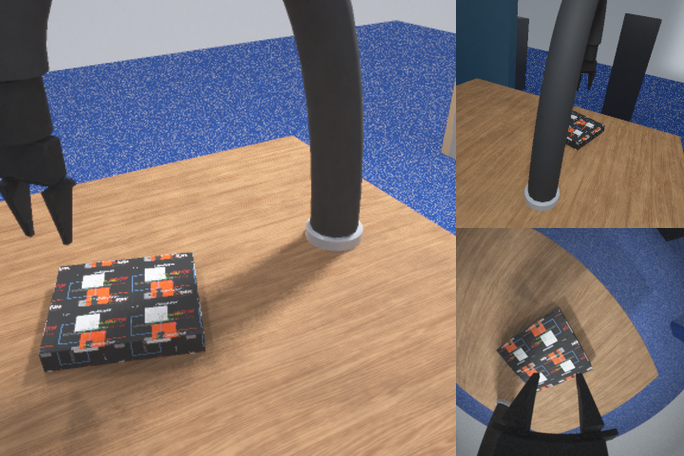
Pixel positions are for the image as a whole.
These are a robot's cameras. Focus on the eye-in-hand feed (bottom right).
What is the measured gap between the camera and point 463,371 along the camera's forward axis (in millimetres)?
303

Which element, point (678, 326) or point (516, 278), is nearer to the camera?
point (516, 278)

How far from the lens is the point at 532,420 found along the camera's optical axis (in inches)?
17.50

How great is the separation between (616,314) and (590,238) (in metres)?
0.994

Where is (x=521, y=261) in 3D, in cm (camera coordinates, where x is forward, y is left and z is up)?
(18.5, 10.7, 18.3)

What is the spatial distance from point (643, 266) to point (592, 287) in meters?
1.169

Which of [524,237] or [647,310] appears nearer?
[524,237]

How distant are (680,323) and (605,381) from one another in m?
1.833

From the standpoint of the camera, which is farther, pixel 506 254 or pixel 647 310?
pixel 647 310

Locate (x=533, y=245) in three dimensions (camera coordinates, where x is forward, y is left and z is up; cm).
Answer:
(17.2, 7.8, 21.6)

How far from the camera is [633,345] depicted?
0.956ft

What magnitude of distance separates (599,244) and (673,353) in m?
1.959

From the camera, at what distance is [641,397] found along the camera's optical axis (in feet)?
5.618

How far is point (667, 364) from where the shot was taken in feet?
4.636

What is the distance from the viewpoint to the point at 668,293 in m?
0.917

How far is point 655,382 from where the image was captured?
61.36 inches

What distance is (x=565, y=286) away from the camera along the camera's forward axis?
0.719 ft
